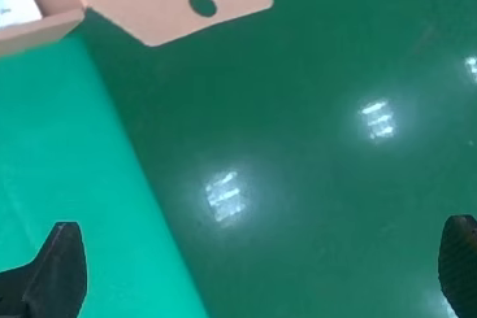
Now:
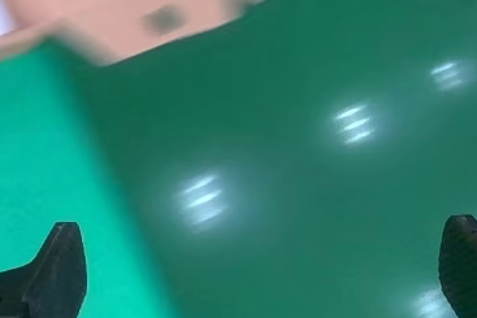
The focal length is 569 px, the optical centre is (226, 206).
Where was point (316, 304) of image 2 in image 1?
[346, 300]
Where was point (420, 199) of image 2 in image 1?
[451, 194]
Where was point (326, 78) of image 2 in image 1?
[358, 69]
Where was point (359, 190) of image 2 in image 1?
[389, 184]
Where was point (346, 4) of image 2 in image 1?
out of view
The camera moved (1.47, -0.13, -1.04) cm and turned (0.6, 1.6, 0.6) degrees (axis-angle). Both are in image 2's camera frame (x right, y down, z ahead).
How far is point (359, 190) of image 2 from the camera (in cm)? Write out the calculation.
Same point in image 1: (389, 184)
Lens distortion: small
Corrected for the turn = (389, 184) rotated by (-0.6, -1.6, -0.6) degrees = (372, 188)
Disparity in x = 372 − 359 = 13 px
Pixels from centre = 372 − 226 = 146 px
Depth = (focal length × move right − pixels from centre × move ahead) ÷ disparity = (569 × 1.47 − 146 × (-1.04)) ÷ 13 = (836.43 − (-151.84)) ÷ 13 = 988.27 ÷ 13 = 76.0 cm
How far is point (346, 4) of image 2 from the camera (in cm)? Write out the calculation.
Same point in image 1: out of view, so can't triangulate
Depth by eye ≈ 79.5 cm
